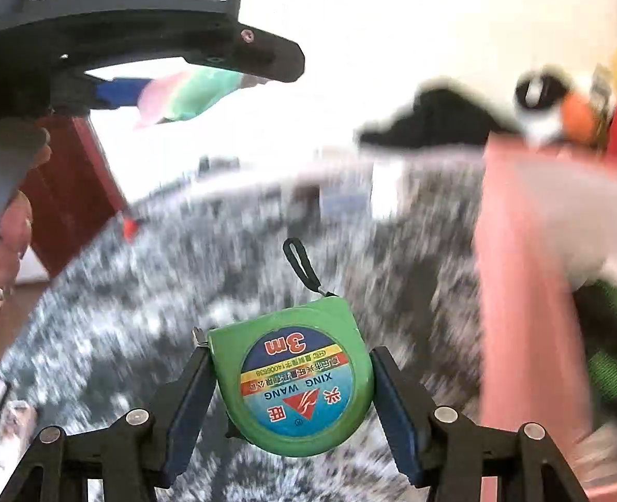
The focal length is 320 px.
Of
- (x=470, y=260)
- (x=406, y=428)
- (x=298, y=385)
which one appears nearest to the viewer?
(x=406, y=428)

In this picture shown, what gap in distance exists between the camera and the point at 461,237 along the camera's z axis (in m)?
0.373

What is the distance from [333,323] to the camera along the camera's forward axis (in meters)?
0.106

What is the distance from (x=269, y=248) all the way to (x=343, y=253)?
0.351 ft

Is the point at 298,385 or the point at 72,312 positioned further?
the point at 72,312

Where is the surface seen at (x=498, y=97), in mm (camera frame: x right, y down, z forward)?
(445, -366, 585)

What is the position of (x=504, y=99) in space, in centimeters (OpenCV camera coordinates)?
(46.3, -36.3, 58.1)

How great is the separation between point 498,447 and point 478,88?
0.762m

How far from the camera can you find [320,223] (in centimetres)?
45.8

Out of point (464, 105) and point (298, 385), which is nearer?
point (298, 385)

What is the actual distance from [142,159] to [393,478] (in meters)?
1.026

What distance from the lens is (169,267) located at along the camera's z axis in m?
0.463

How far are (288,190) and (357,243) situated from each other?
22.4cm

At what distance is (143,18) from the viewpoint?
0.219 feet

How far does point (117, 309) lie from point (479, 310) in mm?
471

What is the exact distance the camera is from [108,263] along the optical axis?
53.3cm

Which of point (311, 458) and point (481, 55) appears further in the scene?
point (481, 55)

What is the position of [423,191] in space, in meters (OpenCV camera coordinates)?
(0.185, -0.096, 0.482)

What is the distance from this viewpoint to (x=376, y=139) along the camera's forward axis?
656 mm

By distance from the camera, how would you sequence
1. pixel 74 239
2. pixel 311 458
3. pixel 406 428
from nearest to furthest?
pixel 406 428, pixel 311 458, pixel 74 239

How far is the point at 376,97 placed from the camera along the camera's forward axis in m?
0.666

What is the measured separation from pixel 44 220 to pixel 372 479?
1926 mm

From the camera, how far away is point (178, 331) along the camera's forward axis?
1.122ft
